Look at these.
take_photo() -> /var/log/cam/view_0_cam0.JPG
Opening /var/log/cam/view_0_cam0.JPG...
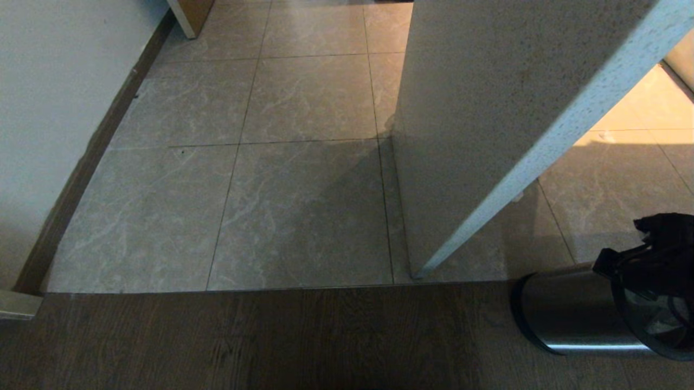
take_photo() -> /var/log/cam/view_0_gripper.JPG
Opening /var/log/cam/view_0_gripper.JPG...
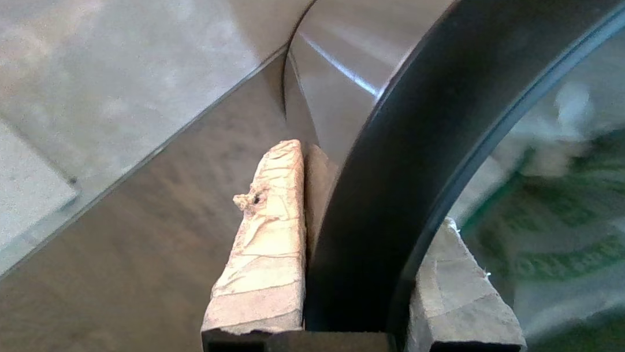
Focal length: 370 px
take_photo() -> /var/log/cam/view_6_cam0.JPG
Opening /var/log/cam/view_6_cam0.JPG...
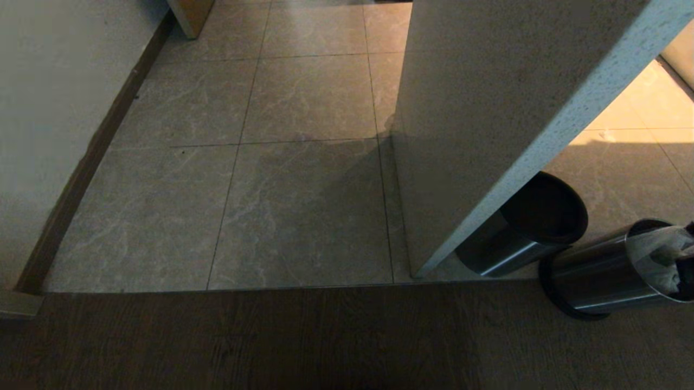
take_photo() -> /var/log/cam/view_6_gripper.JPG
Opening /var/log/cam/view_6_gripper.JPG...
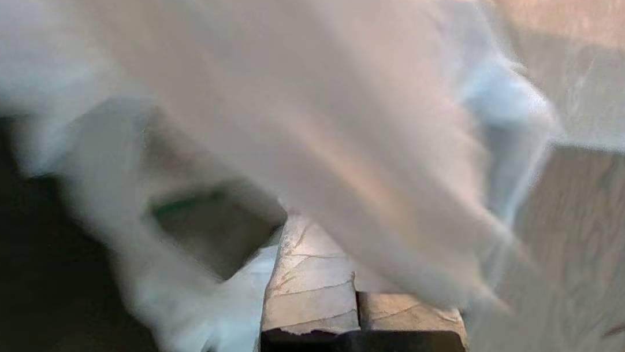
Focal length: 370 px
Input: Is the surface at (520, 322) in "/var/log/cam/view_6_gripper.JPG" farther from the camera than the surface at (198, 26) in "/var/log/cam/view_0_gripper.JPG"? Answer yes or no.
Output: yes
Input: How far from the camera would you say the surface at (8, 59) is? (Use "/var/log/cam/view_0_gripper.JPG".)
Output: 39.4cm
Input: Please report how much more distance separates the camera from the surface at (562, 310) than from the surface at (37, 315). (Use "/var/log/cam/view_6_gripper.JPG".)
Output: 16.5cm
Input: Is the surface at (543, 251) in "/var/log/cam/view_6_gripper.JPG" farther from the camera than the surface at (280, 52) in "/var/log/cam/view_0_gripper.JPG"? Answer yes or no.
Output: yes
